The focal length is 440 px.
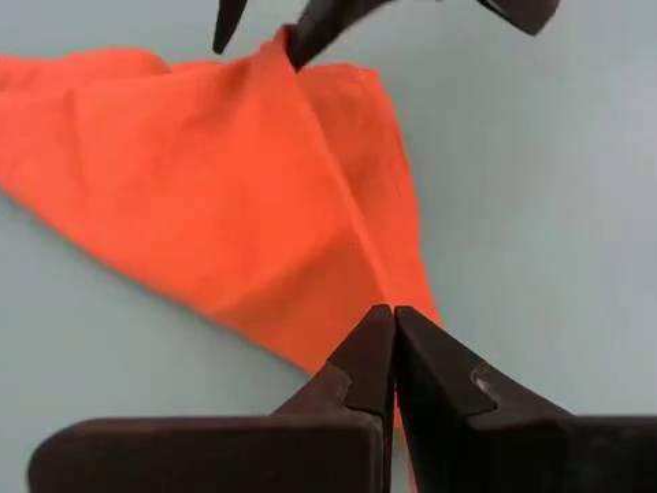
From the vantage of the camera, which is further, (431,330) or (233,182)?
(233,182)

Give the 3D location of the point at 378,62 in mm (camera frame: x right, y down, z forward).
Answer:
(31, -112, 269)

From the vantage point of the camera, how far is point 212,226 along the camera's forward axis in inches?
8.09

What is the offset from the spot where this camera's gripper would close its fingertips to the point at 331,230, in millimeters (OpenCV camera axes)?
(-14, -27, 106)

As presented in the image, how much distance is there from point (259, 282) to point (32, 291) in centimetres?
9.2

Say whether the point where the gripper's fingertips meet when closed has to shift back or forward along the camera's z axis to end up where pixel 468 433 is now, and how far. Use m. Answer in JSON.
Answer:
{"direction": "back", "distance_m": 0.053}

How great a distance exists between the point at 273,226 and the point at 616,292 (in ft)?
0.622

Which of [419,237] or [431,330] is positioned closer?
[431,330]

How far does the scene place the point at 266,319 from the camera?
19.9cm

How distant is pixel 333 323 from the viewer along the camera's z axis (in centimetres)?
20.5

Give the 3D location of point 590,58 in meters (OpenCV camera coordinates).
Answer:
(0.189, -0.136, 0.309)

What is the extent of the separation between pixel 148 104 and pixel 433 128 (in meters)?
0.152

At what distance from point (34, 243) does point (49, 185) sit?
2.5 cm

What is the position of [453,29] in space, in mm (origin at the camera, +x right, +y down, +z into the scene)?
(84, -146, 294)

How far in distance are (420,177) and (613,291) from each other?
12.4 centimetres

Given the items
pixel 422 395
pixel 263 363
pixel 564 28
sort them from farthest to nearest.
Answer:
pixel 564 28 > pixel 263 363 > pixel 422 395

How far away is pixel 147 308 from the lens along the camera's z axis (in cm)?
19.4

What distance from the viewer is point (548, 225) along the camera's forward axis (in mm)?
244

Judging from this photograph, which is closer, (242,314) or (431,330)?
(431,330)

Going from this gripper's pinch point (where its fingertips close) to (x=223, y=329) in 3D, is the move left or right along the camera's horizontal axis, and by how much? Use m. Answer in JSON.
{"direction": "left", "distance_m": 0.062}

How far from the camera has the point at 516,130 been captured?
26.9 cm

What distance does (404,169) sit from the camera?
0.242 m

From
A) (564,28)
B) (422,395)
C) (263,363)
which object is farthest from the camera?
(564,28)

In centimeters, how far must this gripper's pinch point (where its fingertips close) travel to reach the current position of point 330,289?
10.1

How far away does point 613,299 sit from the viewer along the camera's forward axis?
0.233m

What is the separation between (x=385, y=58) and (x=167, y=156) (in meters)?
0.146

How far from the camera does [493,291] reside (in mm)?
222
